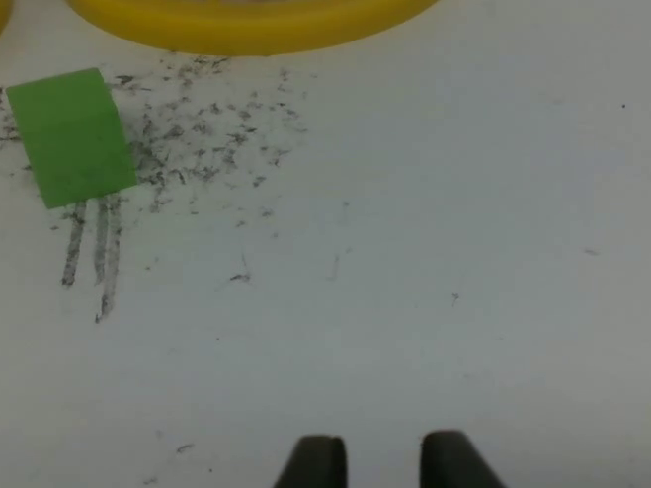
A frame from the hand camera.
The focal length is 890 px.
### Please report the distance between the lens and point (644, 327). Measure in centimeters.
28.3 centimetres

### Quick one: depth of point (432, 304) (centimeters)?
29.5 centimetres

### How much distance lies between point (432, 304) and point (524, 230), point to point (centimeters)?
5.0 centimetres

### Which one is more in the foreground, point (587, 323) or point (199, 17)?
point (587, 323)

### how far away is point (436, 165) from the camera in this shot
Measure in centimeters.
35.1 centimetres

